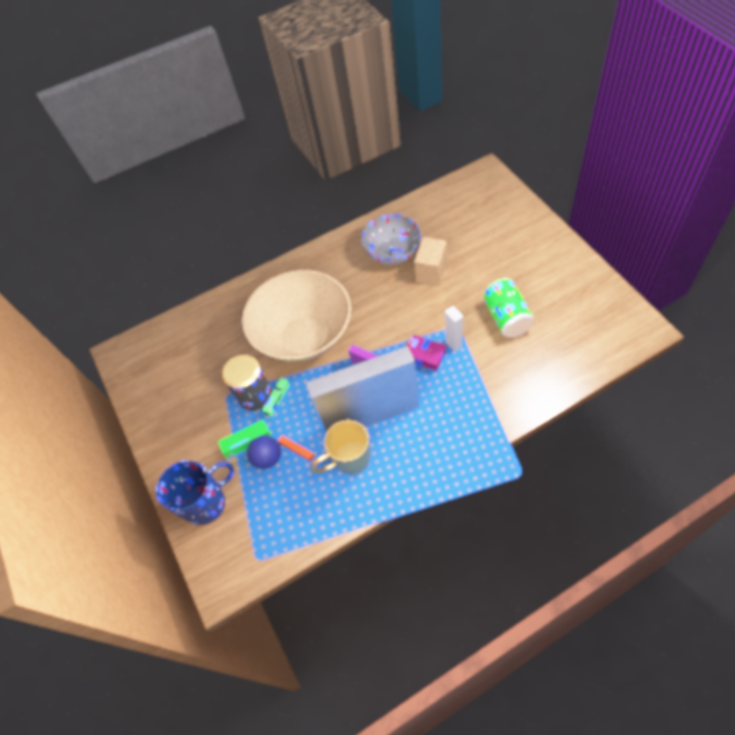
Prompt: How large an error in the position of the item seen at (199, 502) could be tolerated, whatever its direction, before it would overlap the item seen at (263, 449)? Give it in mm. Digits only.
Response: 31

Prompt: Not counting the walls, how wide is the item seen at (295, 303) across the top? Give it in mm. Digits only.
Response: 222

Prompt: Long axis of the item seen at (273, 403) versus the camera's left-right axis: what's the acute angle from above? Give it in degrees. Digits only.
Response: 65

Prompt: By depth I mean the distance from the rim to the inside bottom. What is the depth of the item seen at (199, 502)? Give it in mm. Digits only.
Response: 103

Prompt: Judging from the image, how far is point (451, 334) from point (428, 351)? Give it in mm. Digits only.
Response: 60

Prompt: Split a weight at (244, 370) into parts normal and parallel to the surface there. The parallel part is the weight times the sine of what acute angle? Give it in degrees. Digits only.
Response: 1

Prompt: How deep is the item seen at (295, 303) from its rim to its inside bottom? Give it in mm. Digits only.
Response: 80

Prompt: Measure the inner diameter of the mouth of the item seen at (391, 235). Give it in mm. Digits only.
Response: 135

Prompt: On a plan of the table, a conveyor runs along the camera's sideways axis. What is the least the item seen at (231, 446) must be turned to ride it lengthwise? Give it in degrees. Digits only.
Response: 26

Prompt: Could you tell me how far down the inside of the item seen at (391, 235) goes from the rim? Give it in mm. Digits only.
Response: 51

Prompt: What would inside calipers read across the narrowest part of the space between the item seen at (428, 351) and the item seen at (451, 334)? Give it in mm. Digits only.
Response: 13

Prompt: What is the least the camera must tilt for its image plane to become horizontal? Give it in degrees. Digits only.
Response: 32

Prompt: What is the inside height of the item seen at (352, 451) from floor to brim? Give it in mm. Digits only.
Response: 81

